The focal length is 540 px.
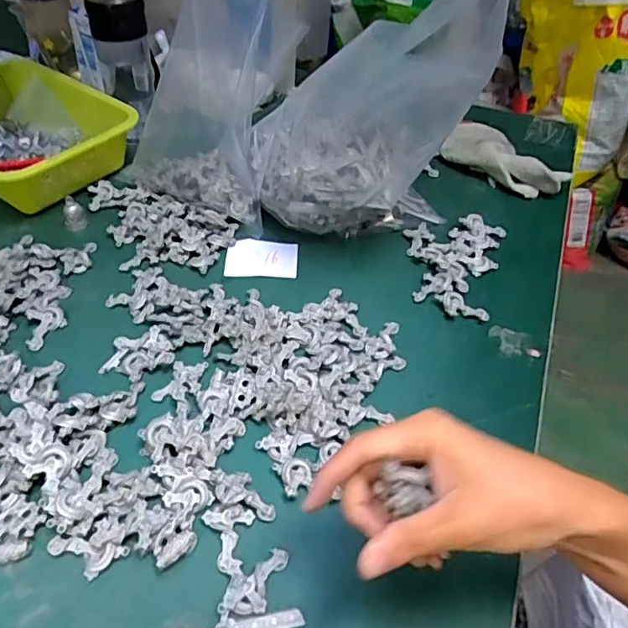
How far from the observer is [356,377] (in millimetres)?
467

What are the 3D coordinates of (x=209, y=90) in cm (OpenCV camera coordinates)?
(-15.7, -33.4, 78.1)

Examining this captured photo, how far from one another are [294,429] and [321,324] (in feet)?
0.36

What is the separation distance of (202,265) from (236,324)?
9.9 cm

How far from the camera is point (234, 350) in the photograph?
47.8 centimetres

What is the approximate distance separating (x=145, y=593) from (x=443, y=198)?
0.50 m

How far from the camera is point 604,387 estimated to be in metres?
1.35

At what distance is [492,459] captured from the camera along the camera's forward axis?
0.28m

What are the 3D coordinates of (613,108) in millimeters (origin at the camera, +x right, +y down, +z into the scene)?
(816, -563, 1470)

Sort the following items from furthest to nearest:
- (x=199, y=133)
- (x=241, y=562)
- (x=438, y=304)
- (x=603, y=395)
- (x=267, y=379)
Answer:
1. (x=603, y=395)
2. (x=199, y=133)
3. (x=438, y=304)
4. (x=267, y=379)
5. (x=241, y=562)

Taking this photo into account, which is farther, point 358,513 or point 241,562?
point 241,562

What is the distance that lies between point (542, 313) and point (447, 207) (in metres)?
0.17

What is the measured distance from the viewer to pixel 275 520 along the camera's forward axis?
0.38 m

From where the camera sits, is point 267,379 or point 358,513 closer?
point 358,513

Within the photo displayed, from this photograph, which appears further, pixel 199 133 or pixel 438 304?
pixel 199 133

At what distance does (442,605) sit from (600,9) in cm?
151.7

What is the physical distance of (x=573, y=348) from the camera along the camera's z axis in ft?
4.63

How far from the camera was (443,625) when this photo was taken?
0.35 m

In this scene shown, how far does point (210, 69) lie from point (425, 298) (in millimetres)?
497

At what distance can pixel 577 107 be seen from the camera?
1.57 meters

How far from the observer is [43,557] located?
361 mm

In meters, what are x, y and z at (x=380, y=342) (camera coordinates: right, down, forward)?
(0.058, 0.024, 0.488)

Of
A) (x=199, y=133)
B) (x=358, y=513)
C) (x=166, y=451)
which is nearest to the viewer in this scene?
(x=358, y=513)
